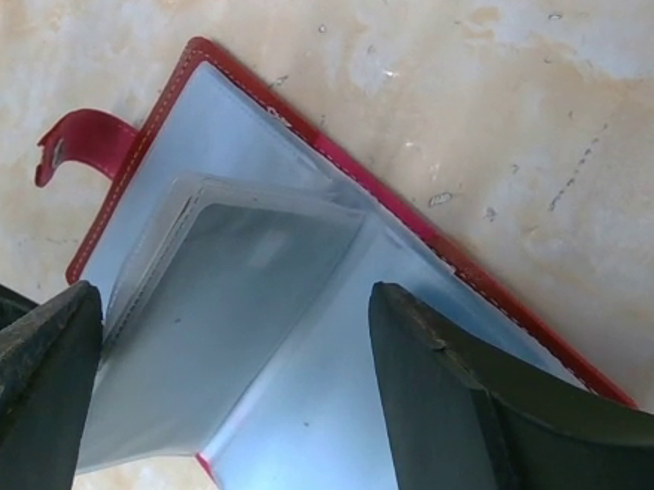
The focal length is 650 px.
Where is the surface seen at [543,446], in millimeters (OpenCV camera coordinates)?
(22, 21, 70)

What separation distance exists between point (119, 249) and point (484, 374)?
15.4cm

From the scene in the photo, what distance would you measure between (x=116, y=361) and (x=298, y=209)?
0.05 meters

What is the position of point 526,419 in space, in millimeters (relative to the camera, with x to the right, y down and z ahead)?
(22, 19, 75)

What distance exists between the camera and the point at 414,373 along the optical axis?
11.6 cm

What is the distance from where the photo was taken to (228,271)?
0.15 metres

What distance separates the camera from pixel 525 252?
0.504 feet

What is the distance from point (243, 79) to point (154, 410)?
100mm

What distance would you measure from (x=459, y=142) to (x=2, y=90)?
0.20 metres

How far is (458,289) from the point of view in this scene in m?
0.16

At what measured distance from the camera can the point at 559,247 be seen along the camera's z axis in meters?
0.15

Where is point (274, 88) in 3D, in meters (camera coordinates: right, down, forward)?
(-0.016, -0.046, 0.189)

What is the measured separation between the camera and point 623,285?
5.66 inches

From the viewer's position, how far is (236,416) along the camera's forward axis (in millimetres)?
194

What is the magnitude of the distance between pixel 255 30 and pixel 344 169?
0.05 meters

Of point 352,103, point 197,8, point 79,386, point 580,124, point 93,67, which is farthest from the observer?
point 93,67

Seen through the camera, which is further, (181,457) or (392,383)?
(181,457)

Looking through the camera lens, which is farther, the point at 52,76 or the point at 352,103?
the point at 52,76

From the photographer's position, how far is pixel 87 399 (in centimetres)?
13.1

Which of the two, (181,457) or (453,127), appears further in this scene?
(181,457)

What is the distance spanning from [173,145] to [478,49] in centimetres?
9.8

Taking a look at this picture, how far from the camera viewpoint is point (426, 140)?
6.50 inches

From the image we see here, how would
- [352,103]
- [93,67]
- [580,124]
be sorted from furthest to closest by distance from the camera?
[93,67] > [352,103] > [580,124]
